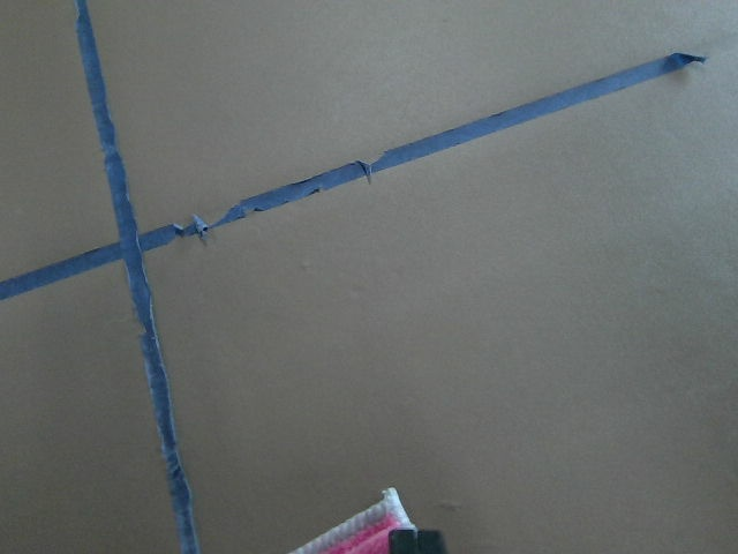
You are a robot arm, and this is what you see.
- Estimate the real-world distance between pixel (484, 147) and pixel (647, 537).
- 19.3 centimetres.
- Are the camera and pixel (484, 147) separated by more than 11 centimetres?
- Yes.
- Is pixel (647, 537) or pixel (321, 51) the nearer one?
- Pixel (647, 537).
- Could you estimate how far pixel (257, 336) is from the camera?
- 25.2 centimetres.
